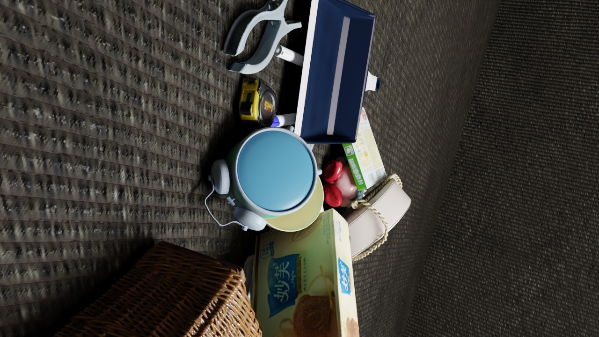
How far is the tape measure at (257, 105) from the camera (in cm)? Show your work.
Edges: (259, 78), (260, 125)
Real size ~ 6.6 cm
Apparent size = sqrt((260 - 259)**2 + (125 - 78)**2) = 47 px
Focal length ~ 430 px
Depth = focal length * real size / apparent size = 430 * 6.6 / 47 = 60.4 cm
